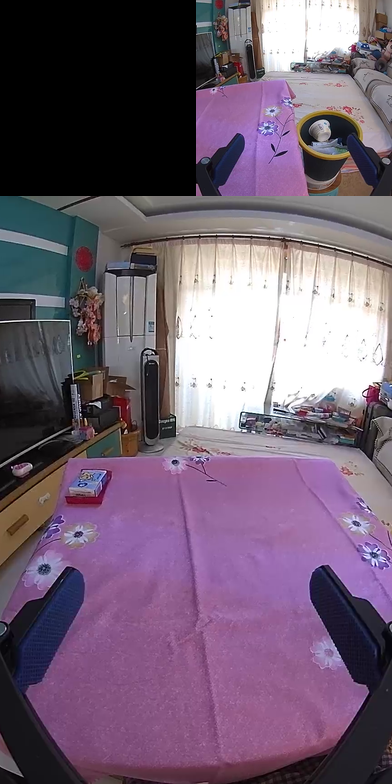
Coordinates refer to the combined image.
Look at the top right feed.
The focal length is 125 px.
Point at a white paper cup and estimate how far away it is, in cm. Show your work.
Position in the image: (320, 130)
Edge pixels: (308, 132), (330, 129)
Apparent span = sqrt((330 - 308)^2 + (132 - 129)^2) = 22 px
Real span ≈ 8.8 cm
Depth = focal length * real span / apparent span = 125 * 8.8 / 22 = 50.0 cm
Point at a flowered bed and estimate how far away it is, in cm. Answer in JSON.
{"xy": [327, 91], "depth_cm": 175.6}
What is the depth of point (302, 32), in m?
2.577
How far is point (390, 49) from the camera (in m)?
1.696
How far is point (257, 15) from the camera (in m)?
2.399
